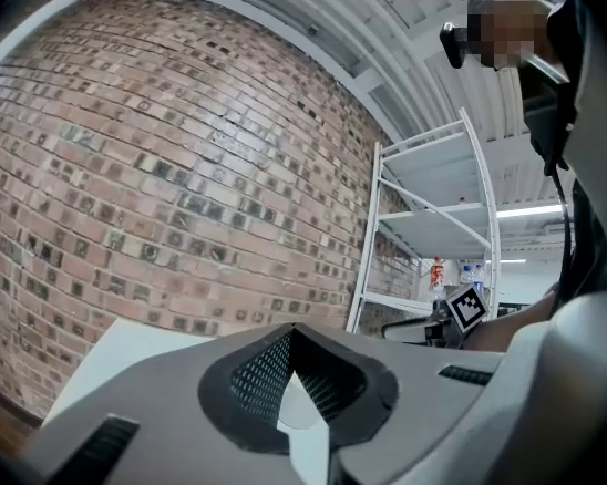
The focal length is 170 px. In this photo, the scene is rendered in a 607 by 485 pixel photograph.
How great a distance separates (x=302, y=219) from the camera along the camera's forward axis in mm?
692

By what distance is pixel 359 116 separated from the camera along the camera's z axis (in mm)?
1004

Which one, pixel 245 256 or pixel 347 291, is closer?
pixel 245 256

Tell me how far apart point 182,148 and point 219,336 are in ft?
2.078

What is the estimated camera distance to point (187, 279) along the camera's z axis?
0.437 meters

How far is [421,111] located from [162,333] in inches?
84.30

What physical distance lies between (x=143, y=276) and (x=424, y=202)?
1.101 meters

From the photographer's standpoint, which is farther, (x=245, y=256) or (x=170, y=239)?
(x=245, y=256)

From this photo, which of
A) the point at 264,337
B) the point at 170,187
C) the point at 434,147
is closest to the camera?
the point at 264,337

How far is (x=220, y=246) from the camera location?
0.501 m

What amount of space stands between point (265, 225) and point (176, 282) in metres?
0.349

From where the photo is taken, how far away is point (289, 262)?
65.0 cm

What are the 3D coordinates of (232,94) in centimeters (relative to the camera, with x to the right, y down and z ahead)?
(-28.5, -59.9, 50.0)

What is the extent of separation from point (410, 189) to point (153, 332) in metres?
1.664

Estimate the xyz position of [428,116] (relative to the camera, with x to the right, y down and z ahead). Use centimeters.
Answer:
(113.6, -110.7, 107.6)

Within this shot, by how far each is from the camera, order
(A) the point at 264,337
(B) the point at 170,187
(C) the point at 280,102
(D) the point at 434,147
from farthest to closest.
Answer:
1. (D) the point at 434,147
2. (C) the point at 280,102
3. (B) the point at 170,187
4. (A) the point at 264,337

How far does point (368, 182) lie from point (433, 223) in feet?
1.513

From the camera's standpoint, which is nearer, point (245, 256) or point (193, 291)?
point (193, 291)

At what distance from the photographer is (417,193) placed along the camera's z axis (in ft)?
3.866

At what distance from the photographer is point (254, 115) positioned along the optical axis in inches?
22.12

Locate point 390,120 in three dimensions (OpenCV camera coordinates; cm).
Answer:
(88.5, -121.0, 133.2)

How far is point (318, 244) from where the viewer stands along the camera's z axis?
0.739m

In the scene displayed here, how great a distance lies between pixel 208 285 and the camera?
0.474m
